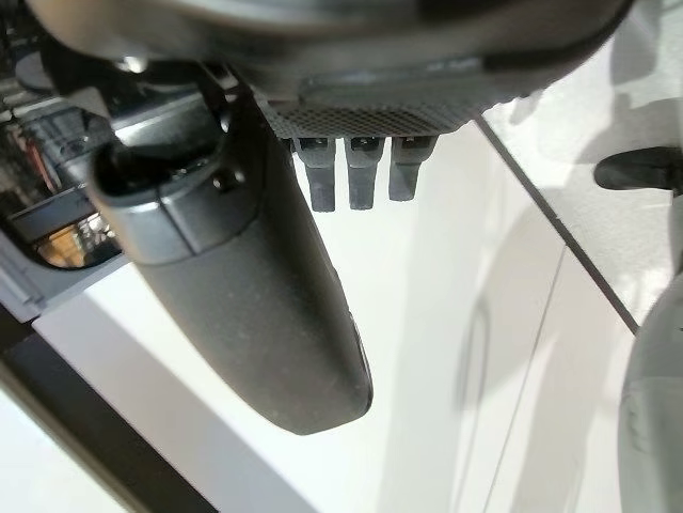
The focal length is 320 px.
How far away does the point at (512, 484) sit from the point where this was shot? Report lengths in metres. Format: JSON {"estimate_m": 0.381}
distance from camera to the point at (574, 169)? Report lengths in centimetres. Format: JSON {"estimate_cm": 66.8}
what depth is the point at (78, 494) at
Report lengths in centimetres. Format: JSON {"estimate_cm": 17.9}
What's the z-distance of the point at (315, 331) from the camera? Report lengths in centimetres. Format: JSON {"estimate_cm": 6.7}
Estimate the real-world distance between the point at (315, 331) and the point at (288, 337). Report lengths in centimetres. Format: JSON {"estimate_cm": 0.6}
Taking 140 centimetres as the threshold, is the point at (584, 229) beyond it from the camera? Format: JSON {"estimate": false}
